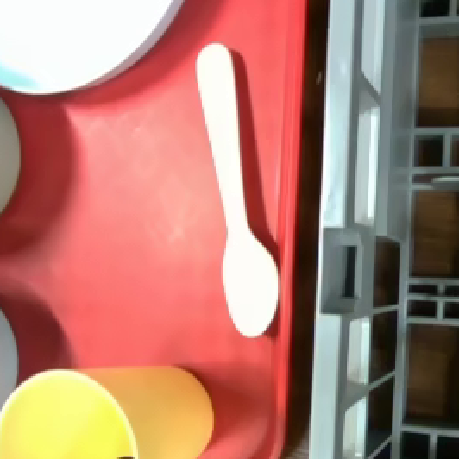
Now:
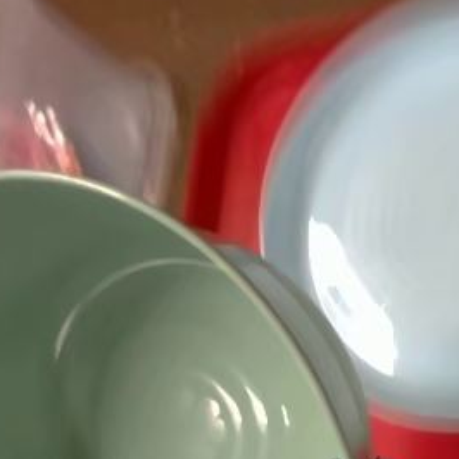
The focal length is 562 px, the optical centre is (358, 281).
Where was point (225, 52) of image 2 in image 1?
out of view
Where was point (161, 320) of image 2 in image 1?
out of view
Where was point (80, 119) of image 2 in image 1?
out of view
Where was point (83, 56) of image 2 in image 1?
out of view
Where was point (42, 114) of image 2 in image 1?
out of view
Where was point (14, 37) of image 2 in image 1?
out of view
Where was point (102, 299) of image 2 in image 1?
out of view
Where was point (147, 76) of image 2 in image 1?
out of view
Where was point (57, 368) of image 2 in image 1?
out of view
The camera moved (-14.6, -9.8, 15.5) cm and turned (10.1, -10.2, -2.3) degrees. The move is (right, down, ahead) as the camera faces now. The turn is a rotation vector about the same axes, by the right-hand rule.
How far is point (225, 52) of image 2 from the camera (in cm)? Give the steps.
In image 1: out of view, so can't triangulate
Depth ≈ 30.6 cm
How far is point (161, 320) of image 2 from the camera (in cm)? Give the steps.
In image 1: out of view, so can't triangulate
Depth ≈ 13.2 cm
